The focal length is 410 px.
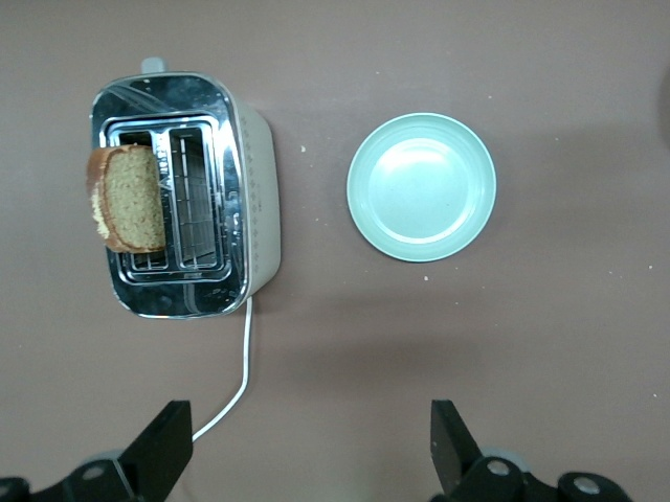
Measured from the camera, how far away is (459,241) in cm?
55.8

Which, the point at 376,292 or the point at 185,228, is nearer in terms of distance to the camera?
the point at 185,228

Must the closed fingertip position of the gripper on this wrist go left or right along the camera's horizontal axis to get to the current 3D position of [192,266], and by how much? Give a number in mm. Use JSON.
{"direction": "left", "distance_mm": 140}

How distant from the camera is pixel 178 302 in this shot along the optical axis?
1.377 feet

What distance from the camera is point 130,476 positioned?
0.111m

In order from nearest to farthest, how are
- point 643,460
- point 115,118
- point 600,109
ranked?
point 115,118, point 600,109, point 643,460

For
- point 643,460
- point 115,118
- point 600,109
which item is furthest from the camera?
point 643,460

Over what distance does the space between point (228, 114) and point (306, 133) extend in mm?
186

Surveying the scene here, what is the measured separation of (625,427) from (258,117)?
2.251 ft

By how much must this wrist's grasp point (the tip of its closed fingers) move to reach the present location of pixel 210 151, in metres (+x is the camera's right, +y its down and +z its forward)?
(-0.115, -0.165, 0.232)

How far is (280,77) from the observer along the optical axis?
55.9cm

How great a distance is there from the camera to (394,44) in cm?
54.4

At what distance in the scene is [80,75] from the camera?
22.58 inches

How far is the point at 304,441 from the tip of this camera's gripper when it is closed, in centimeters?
52.4

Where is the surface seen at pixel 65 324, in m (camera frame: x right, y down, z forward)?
(-0.427, 0.108, 0.628)

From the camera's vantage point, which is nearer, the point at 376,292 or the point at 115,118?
the point at 115,118

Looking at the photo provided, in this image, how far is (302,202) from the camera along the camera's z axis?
22.87 inches

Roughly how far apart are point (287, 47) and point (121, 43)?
0.235m

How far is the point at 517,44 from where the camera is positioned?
21.08 inches

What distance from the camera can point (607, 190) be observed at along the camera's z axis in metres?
0.555

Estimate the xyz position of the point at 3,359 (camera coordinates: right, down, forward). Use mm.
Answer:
(-535, 166, 643)

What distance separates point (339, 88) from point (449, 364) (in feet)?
1.402

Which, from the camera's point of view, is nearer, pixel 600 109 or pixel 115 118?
pixel 115 118

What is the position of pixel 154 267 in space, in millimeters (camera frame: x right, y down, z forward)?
(-192, 12, 422)

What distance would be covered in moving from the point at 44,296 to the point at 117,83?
1.327 ft

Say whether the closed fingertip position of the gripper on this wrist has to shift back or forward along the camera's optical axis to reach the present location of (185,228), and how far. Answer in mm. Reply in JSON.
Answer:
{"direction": "forward", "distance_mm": 260}

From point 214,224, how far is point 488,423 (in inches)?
19.58
